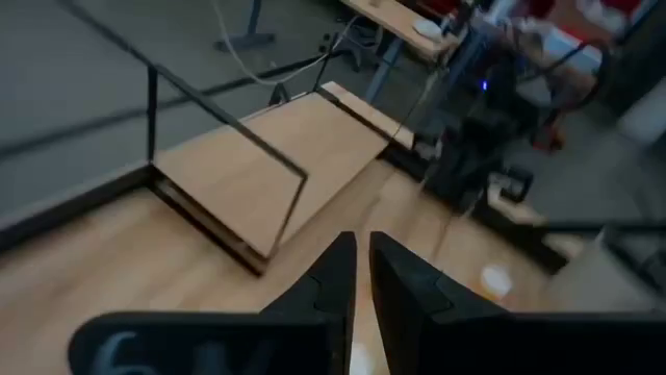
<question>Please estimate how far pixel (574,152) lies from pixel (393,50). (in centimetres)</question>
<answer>320.1 cm</answer>
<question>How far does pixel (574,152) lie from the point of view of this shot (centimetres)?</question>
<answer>412.8 cm</answer>
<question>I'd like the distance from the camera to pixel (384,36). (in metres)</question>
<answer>2.655 m</answer>
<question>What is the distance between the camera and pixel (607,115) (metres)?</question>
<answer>4.866 m</answer>
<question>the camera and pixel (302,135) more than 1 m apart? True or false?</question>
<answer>false</answer>
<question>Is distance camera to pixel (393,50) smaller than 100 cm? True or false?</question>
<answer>false</answer>
